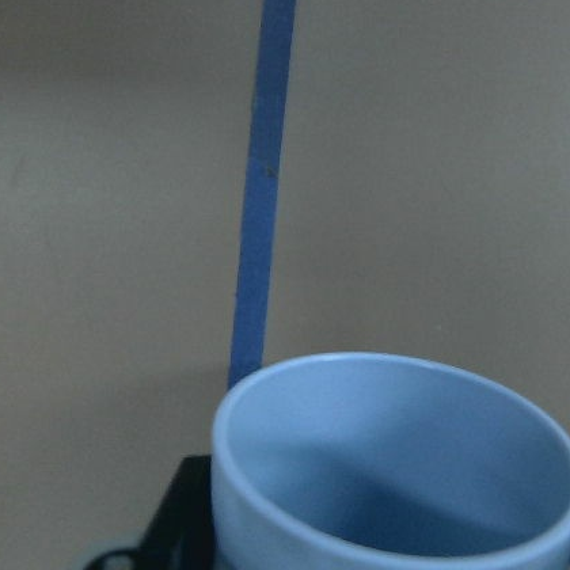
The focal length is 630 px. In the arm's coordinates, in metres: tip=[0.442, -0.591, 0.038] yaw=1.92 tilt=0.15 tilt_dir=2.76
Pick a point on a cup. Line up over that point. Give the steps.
Cup: pixel (357, 460)
Where the gripper would land: (381, 471)
Error right in the image ≈ -0.006 m
Error up in the image ≈ 0.003 m
Image right, in the arm's axes = (cos(yaw), sin(yaw)) = (cos(1.92), sin(1.92)) = (-0.342, 0.940)
Image up, in the arm's axes = (-sin(yaw), cos(yaw)) = (-0.940, -0.342)
Move = error right * image right + error up * image up = -0.006 * (-0.342, 0.940) + 0.003 * (-0.940, -0.342) = (-0.001, -0.007) m
Target = tip + move = (0.442, -0.591) + (-0.001, -0.007) = (0.441, -0.598) m
Length of the move = sqrt((-0.001)^2 + (-0.007)^2) = 0.007 m
Lined up to begin with (within 0.02 m)? 0.007 < 0.02, so yes
